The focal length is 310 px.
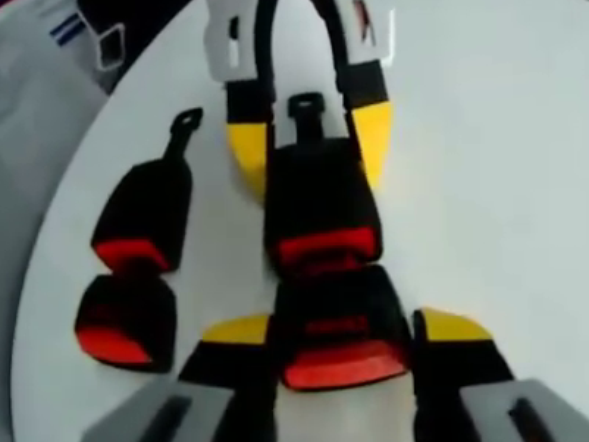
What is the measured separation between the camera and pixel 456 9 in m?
0.347

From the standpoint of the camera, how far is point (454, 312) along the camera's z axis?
4.99 inches

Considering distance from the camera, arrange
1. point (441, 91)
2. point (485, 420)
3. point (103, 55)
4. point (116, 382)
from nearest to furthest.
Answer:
point (485, 420) → point (116, 382) → point (441, 91) → point (103, 55)

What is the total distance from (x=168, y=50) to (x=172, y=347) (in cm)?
43.5

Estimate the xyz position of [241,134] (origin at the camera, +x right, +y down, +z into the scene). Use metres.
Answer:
(-0.028, -0.044, 0.155)

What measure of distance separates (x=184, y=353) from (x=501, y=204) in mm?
191

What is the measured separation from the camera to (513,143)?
176 millimetres

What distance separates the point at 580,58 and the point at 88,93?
0.663 metres

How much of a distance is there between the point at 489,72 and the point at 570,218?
0.577ft

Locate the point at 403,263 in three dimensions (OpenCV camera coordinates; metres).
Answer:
(0.053, 0.022, 0.147)

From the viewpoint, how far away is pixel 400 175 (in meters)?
0.179

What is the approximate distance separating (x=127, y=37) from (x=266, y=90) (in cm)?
156.2

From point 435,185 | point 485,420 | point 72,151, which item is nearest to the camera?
point 485,420

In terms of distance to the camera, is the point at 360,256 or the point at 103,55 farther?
the point at 103,55

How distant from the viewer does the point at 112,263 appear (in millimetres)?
152

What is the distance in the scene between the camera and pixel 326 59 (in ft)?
0.923

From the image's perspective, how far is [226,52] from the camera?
13.8 centimetres

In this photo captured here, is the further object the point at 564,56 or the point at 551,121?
the point at 564,56

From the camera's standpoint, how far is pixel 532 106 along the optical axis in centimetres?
19.4

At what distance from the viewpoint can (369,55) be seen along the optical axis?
0.439 feet

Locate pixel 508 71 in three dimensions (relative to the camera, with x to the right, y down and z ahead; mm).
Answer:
(213, -146, 229)

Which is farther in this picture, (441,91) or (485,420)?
(441,91)
